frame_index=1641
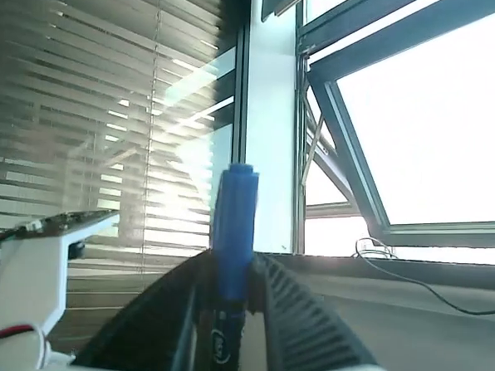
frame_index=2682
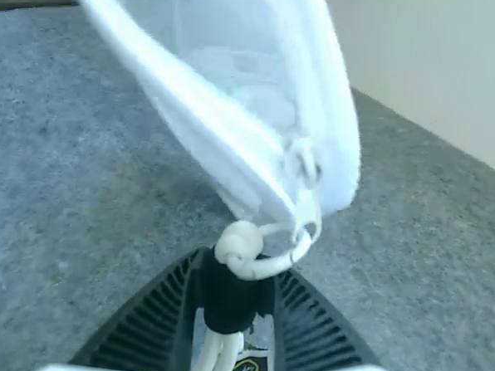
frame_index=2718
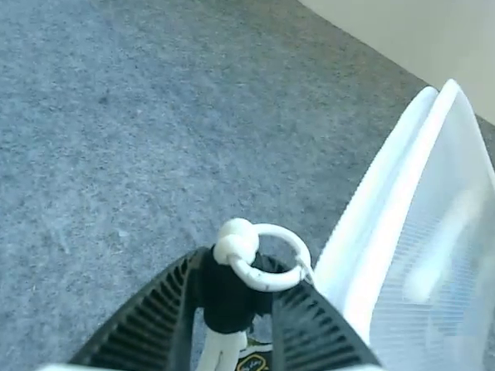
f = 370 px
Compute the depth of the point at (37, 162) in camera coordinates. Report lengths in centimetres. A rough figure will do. ~26 centimeters
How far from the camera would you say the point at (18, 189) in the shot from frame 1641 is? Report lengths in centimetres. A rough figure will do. ~56 centimeters
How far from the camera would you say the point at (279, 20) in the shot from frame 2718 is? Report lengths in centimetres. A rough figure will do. ~50 centimeters
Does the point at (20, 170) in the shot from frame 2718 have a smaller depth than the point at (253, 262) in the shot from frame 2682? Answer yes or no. no
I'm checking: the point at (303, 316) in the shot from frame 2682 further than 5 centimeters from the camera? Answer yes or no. yes
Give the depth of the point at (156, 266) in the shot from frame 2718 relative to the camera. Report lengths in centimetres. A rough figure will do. ~22 centimeters
